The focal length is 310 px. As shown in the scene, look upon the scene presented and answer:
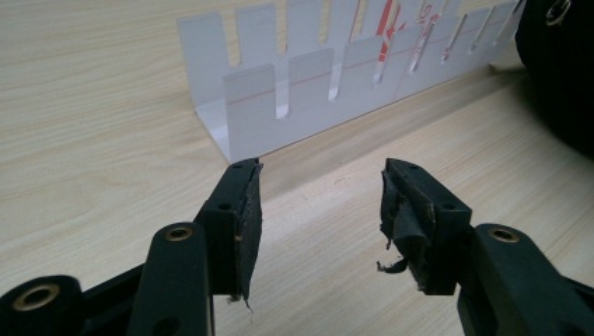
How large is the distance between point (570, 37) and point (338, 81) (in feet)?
0.563

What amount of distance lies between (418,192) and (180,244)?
63 mm

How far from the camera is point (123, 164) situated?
0.189 meters

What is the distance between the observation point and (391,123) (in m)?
0.237

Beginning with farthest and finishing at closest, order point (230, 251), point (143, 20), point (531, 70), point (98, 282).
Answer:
point (143, 20), point (531, 70), point (98, 282), point (230, 251)

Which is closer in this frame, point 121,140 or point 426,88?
point 121,140

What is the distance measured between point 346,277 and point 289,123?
0.096 m

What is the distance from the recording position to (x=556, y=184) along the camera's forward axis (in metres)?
0.214

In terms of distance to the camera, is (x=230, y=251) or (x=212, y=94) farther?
(x=212, y=94)

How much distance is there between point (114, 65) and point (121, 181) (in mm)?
128

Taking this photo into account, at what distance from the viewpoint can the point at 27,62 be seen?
0.804ft

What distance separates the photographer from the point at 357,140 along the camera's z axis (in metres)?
0.221

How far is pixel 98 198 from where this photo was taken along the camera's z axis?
0.172m

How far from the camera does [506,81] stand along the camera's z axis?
29.4 cm

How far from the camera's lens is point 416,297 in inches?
6.04

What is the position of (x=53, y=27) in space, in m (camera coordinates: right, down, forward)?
(-0.227, -0.132, 0.282)

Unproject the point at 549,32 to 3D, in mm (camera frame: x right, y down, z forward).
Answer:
(188, -101, 225)
